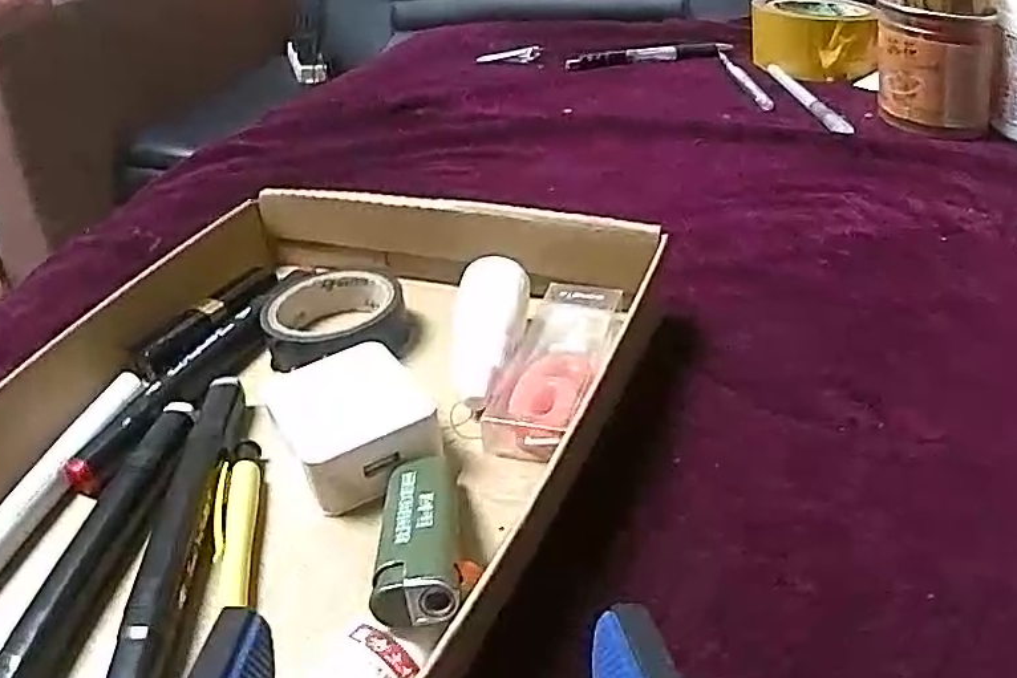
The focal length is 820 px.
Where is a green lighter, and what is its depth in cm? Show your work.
Pixel: (412, 540)
Endpoints: (377, 546), (459, 545)
Size in pixels = √((459 - 377)² + (546 - 545)²) = 82 px
True size ≈ 2.0 cm
Distance = focal length · true size / size in pixels = 820 · 2.0 / 82 = 20.0 cm
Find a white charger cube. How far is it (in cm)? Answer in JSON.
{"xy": [353, 425], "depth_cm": 24.4}
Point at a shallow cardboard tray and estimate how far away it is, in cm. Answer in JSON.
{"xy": [611, 354], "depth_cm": 23.4}
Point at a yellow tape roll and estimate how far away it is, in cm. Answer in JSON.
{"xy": [810, 36], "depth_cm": 50.2}
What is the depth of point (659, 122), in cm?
46.1
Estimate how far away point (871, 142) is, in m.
0.412
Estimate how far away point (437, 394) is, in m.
0.288
